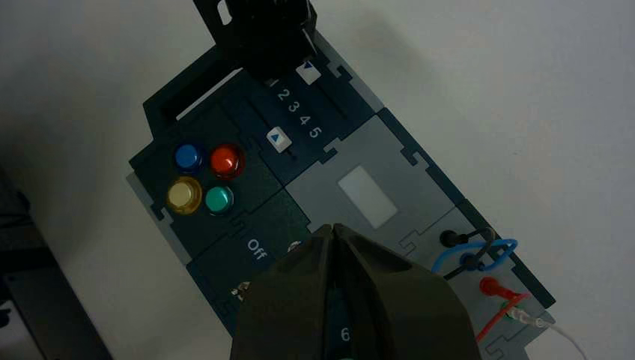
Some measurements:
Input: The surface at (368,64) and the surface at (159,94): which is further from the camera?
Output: the surface at (368,64)
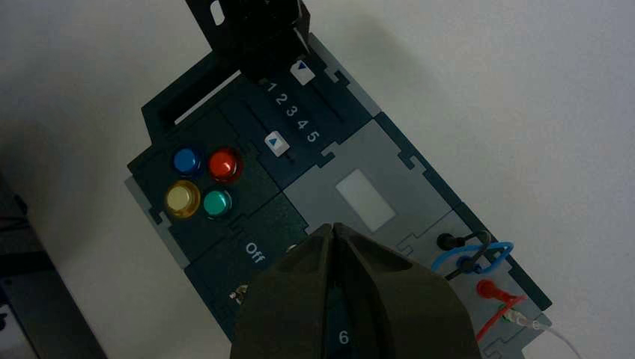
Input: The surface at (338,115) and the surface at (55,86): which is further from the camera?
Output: the surface at (55,86)
